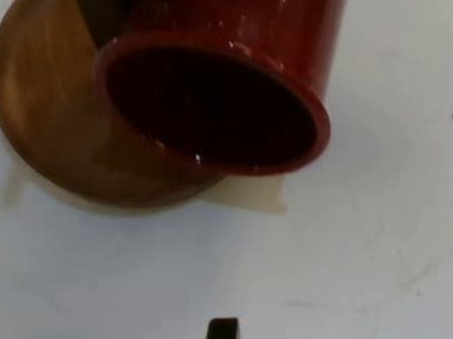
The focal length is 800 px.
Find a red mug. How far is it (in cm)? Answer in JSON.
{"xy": [217, 68], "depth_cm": 37.8}
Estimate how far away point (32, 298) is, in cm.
39.0
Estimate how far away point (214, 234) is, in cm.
40.1
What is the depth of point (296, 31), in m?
0.307
